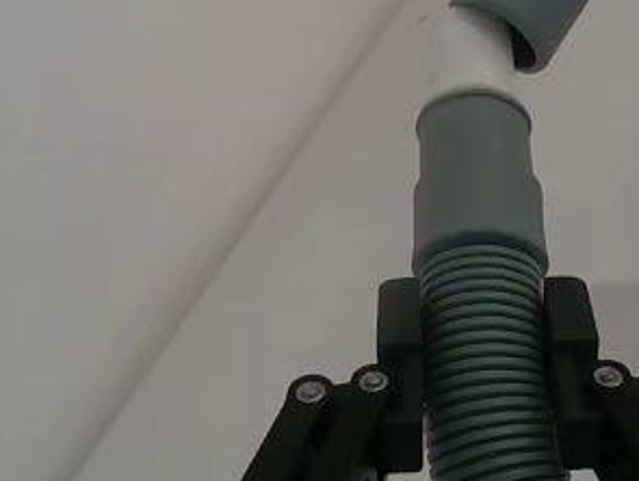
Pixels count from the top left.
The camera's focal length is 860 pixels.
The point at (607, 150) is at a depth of 15.3 in.
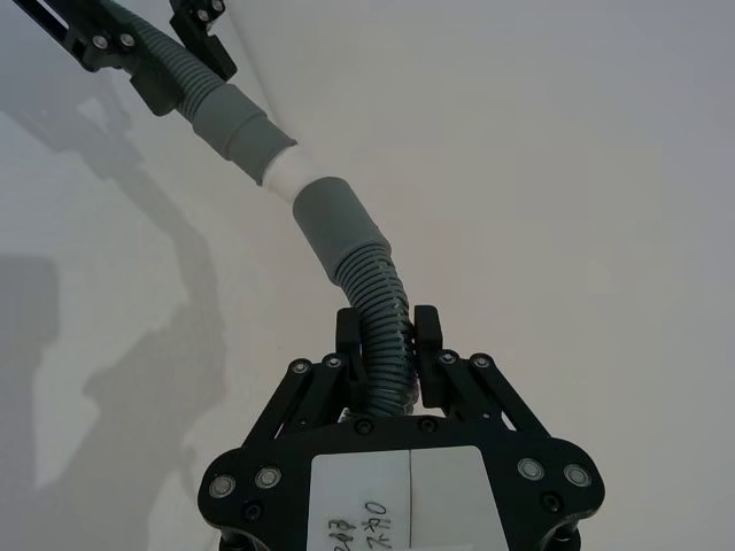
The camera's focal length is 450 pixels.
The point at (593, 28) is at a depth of 16.9 in.
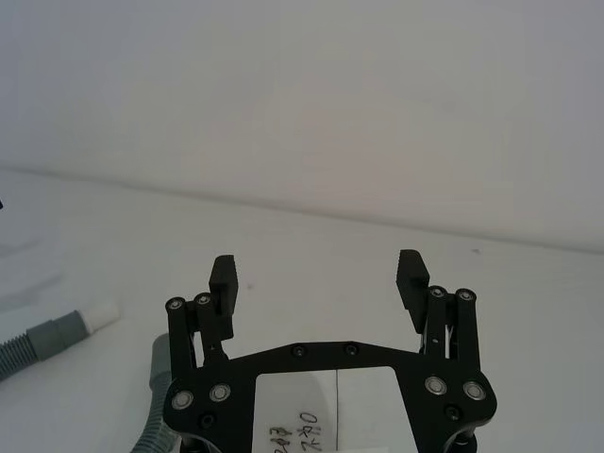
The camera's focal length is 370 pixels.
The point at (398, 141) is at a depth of 15.9 in.
